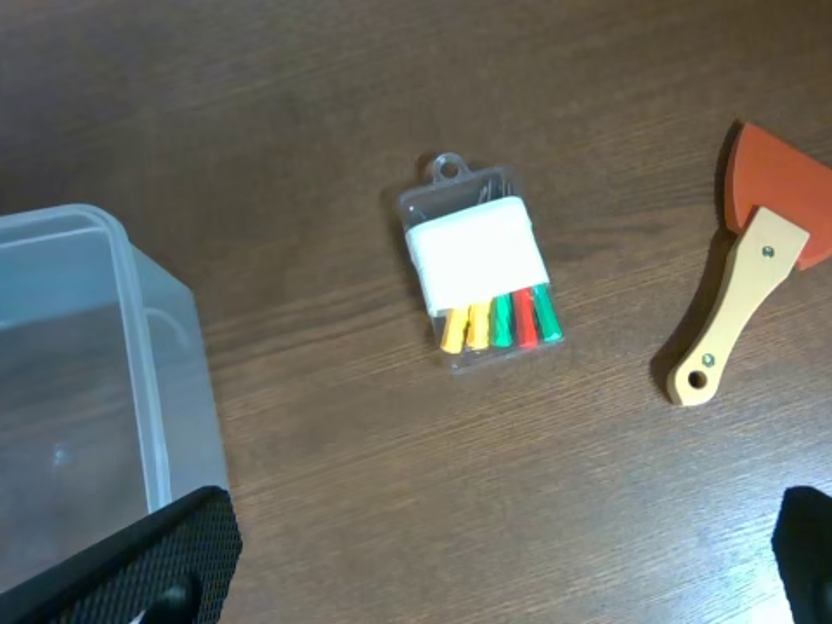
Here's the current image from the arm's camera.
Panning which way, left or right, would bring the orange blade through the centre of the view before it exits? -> right
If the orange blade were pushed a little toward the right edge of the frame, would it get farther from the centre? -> yes
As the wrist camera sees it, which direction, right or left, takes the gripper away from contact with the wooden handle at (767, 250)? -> left
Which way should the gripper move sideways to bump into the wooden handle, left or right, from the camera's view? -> right
